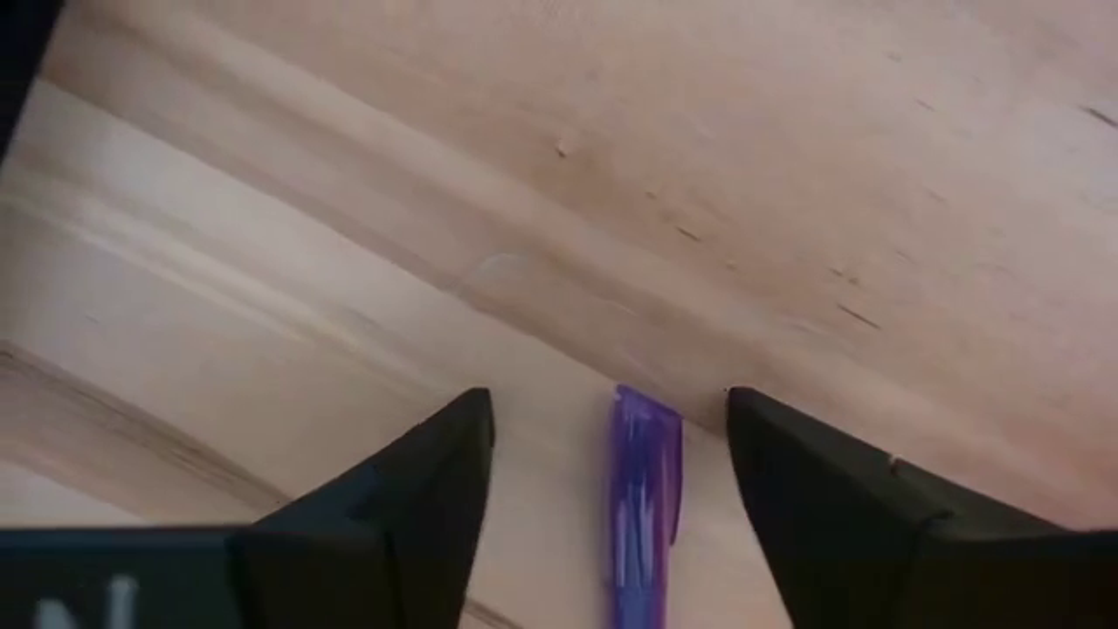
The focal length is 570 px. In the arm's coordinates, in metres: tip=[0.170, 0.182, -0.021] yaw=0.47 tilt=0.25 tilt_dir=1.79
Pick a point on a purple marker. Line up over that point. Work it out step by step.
Purple marker: pixel (645, 509)
Where the gripper would land: (615, 417)
Offset right in the picture ≈ 0.005 m
Offset up in the picture ≈ -0.018 m
Picture right, in the arm's axes = (cos(yaw), sin(yaw)) = (cos(0.47), sin(0.47)) = (0.892, 0.453)
Picture up, in the arm's axes = (-sin(yaw), cos(yaw)) = (-0.453, 0.892)
Move = offset right * picture right + offset up * picture up = 0.005 * (0.892, 0.453) + (-0.018) * (-0.453, 0.892) = (0.013, -0.014) m
New position = tip + move = (0.170, 0.182) + (0.013, -0.014) = (0.183, 0.168) m
Distance to move = sqrt(0.013^2 + (-0.014)^2) = 0.019 m
Lined up before moving (within 0.02 m)? 0.019 < 0.02, so yes
